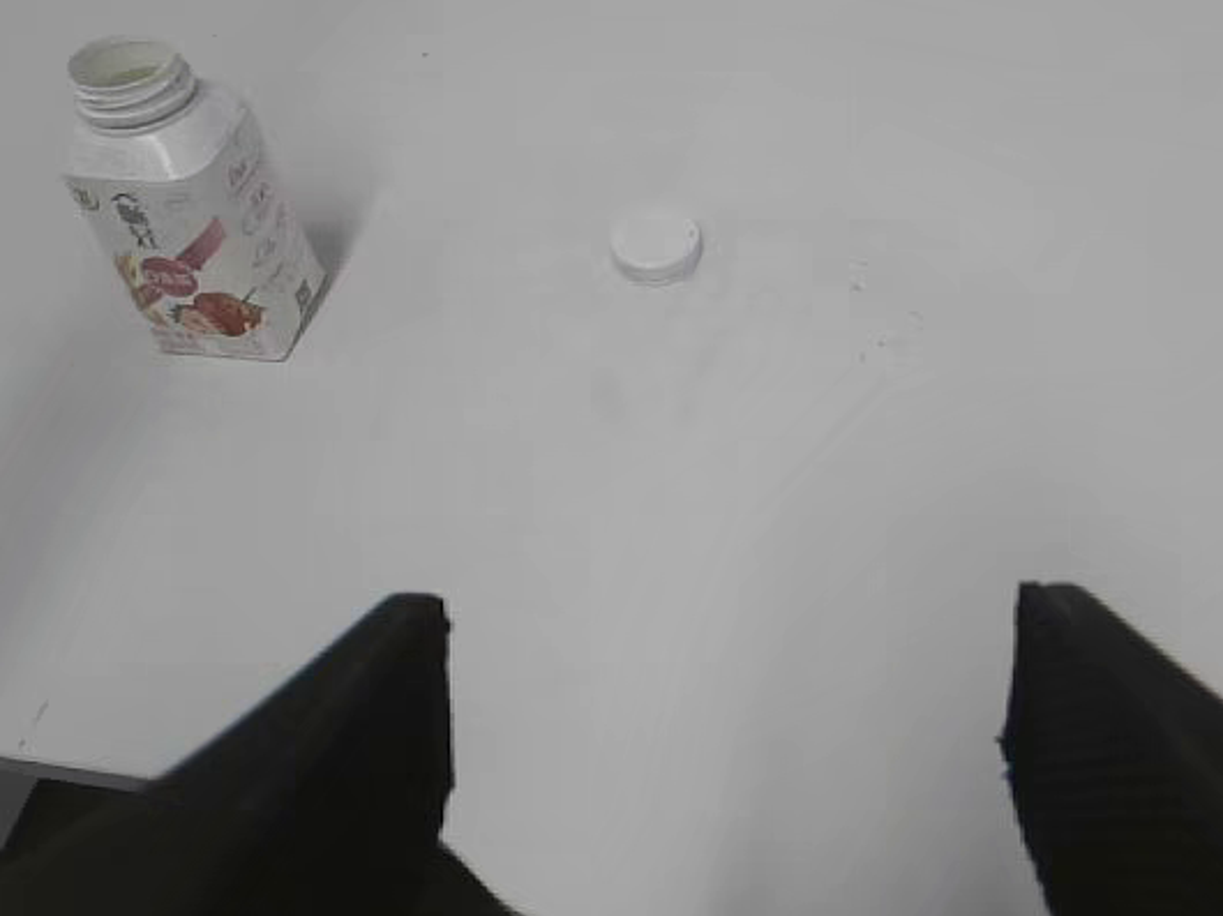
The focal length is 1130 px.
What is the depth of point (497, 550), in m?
0.403
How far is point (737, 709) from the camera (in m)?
0.363
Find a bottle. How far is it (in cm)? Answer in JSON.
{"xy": [185, 211], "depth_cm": 40.3}
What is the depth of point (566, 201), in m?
0.512
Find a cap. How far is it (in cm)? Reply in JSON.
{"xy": [656, 245], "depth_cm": 48.9}
